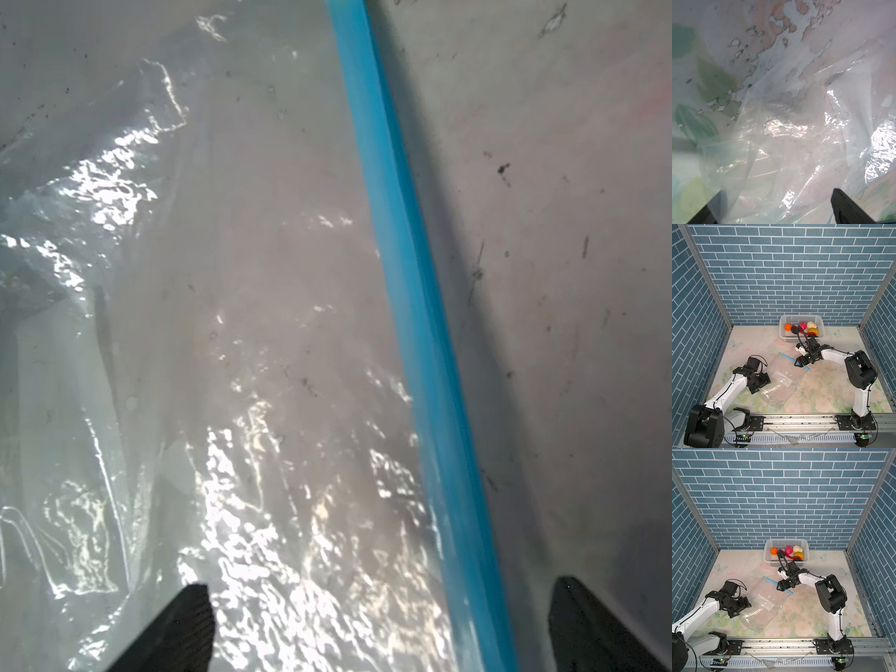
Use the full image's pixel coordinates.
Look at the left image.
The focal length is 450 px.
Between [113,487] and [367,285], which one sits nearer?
[367,285]

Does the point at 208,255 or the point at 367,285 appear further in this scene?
the point at 208,255

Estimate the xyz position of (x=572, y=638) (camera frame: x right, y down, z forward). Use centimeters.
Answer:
(4.3, 5.2, 7.7)

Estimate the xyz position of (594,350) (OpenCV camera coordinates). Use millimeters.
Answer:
(63, 3, 104)

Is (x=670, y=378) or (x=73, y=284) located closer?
(x=670, y=378)

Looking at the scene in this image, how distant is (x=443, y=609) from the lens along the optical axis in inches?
4.66

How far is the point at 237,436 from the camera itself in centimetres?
15.5

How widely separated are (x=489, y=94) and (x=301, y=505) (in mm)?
125

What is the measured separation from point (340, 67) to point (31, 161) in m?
0.163

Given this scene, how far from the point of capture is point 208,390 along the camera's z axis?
0.163m

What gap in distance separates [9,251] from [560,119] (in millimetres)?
241

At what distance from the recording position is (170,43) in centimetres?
18.0

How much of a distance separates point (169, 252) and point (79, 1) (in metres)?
0.124

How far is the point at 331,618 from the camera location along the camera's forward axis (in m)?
0.135

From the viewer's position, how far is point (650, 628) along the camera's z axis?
95mm

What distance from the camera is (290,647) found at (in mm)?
142

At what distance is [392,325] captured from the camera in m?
0.130
